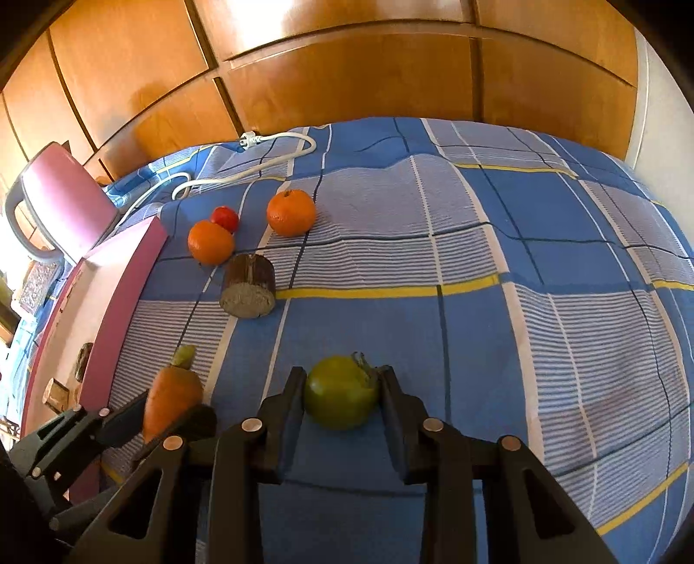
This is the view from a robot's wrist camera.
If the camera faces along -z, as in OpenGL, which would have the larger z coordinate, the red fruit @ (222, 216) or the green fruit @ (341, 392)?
The green fruit.
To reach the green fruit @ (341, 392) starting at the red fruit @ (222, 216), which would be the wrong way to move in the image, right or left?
Left.
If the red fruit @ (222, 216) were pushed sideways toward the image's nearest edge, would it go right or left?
Left.
